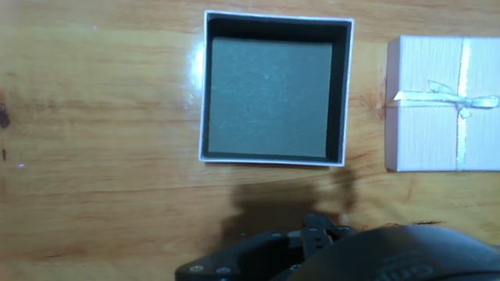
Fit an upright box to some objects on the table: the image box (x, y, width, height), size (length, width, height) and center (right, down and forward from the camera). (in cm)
- open square box: [199, 11, 155, 155]; [14.9, 14.8, 6.3]; [2.4, -5.1, 38.6] cm

